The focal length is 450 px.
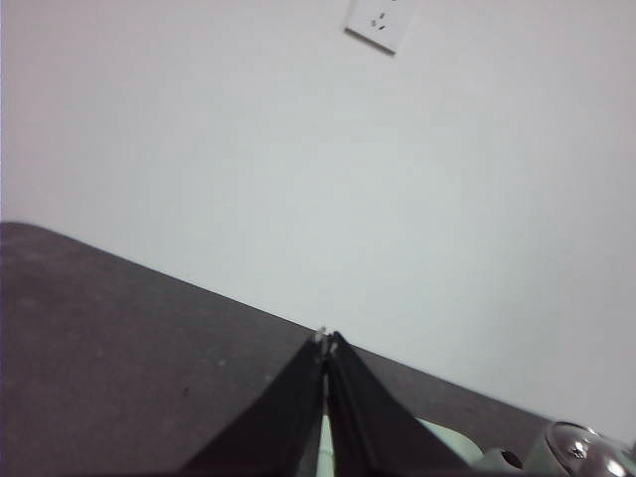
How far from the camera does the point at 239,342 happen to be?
2.125 feet

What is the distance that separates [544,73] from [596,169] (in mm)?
188

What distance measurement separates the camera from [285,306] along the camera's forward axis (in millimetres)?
785

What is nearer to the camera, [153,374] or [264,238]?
[153,374]

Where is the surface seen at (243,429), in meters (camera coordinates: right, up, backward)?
(-0.014, -0.032, -0.077)

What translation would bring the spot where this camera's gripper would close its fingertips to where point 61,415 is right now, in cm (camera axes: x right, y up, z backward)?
(-23.6, -12.8, -28.0)

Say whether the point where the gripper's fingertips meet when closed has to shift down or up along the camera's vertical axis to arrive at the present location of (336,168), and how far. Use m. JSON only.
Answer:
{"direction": "up", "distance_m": 0.145}

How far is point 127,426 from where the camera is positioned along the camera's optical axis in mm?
423

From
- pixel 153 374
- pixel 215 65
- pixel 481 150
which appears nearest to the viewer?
pixel 153 374

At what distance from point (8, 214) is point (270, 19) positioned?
0.510m

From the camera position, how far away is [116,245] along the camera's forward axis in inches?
29.09

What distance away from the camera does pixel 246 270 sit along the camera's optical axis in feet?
2.508

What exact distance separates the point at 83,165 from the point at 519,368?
832mm

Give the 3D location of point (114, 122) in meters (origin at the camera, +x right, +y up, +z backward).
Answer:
(-0.324, 0.179, -0.698)

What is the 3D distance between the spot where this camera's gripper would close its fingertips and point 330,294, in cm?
66.6

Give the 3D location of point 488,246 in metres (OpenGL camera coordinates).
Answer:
(0.282, -0.014, -0.783)

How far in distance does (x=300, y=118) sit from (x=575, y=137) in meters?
0.455

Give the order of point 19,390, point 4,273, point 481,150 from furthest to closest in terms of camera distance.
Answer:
point 481,150 > point 4,273 > point 19,390

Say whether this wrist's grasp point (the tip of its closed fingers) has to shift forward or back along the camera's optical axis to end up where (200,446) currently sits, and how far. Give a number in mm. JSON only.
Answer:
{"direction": "forward", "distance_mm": 314}

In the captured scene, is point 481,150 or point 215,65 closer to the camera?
point 215,65

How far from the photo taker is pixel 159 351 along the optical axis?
0.551 metres

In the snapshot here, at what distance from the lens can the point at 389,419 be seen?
79 millimetres

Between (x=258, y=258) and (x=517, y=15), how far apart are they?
560 mm

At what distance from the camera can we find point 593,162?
76.2cm

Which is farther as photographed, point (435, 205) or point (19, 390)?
point (435, 205)

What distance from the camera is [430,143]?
0.736 metres

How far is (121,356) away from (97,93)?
16.13 inches
